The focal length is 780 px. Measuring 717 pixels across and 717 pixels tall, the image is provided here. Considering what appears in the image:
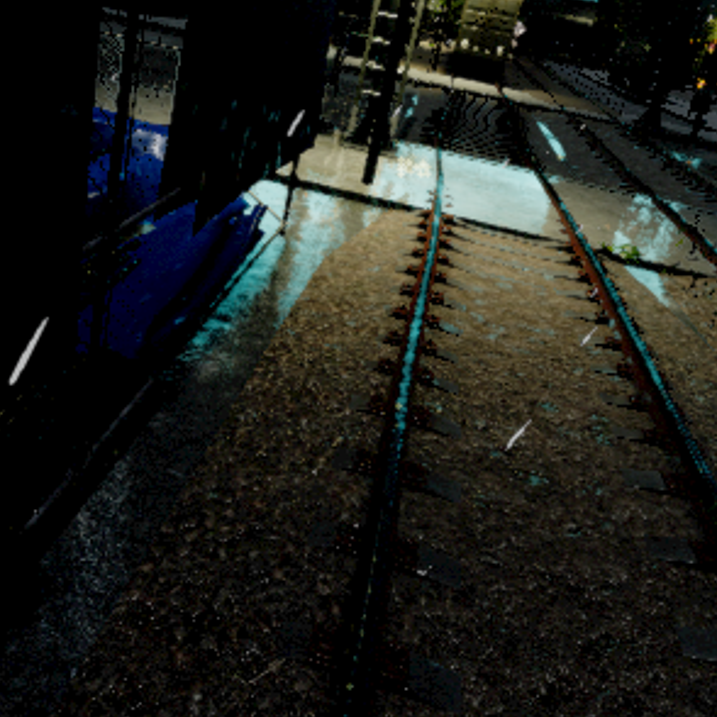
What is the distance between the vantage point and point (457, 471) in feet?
17.5

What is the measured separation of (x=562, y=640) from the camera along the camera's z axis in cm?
422

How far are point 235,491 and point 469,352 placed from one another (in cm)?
303

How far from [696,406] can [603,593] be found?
310 cm

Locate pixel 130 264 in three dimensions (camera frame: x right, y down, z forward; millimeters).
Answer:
(-2176, -914, 7274)

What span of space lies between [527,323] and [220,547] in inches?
188

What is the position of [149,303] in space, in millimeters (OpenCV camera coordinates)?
(-1732, -477, 6390)

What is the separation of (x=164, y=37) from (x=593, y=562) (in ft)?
94.9

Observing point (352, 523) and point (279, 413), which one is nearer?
point (352, 523)

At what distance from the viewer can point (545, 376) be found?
700 cm

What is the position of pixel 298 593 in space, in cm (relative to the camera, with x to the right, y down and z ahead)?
(-30, 111, 404)

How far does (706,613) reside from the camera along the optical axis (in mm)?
4644

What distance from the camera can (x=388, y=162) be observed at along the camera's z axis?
1408cm

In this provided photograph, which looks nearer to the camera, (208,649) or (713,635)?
(208,649)

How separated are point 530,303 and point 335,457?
433 centimetres

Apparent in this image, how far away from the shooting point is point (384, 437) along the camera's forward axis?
538cm

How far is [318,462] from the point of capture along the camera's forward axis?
5085mm

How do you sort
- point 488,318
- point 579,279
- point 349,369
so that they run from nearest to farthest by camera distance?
point 349,369, point 488,318, point 579,279

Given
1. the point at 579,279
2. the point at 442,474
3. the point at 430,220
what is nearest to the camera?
the point at 442,474

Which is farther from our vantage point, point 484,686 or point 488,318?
point 488,318

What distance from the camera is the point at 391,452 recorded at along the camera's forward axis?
16.2 feet

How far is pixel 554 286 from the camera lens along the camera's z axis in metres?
9.55

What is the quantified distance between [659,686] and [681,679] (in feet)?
0.49
